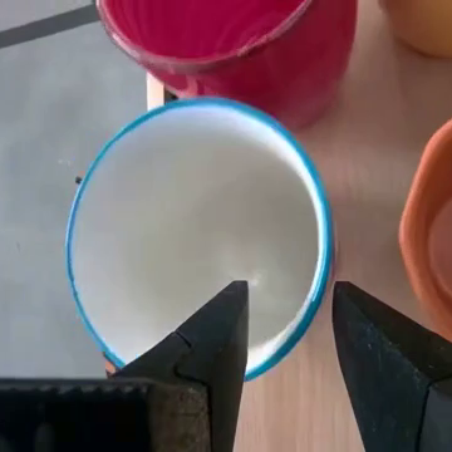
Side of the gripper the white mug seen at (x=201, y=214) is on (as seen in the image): left
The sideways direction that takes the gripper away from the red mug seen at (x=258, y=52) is right.
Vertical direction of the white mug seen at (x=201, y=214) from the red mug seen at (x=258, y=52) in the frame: down
